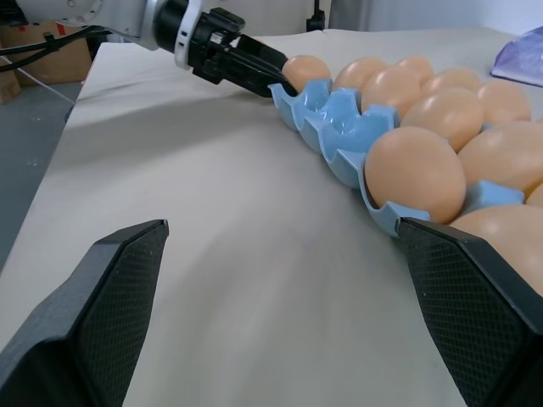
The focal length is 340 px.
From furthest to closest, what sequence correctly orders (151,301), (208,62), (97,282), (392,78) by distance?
(208,62), (392,78), (151,301), (97,282)

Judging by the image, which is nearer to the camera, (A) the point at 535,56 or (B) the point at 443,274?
(B) the point at 443,274

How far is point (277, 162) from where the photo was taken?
0.243 m

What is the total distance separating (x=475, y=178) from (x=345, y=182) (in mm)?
66

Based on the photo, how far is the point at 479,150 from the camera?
0.541ft

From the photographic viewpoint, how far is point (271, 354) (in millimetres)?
128

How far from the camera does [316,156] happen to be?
25.1cm

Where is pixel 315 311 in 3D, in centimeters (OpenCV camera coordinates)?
(2.1, 4.6, 14.3)

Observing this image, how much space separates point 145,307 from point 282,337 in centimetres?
6.7

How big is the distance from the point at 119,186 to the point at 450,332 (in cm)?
20.0

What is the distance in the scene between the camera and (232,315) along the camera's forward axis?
14.1 cm

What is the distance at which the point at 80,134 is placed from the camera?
27.2 cm

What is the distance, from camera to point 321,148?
8.14 inches

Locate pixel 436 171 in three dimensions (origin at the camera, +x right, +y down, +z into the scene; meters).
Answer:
(0.076, -0.014, 0.149)

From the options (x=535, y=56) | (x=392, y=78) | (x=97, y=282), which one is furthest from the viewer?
(x=535, y=56)

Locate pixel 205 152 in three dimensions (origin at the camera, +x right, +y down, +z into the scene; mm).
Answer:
(-47, -39, 255)

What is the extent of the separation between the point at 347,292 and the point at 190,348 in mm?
72

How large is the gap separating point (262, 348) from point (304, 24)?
1049 mm

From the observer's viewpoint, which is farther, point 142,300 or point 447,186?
point 447,186

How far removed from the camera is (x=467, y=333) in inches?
2.71

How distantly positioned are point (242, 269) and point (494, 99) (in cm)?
18.9

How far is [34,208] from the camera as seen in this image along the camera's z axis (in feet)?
0.641

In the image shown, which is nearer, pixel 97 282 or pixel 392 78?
pixel 97 282
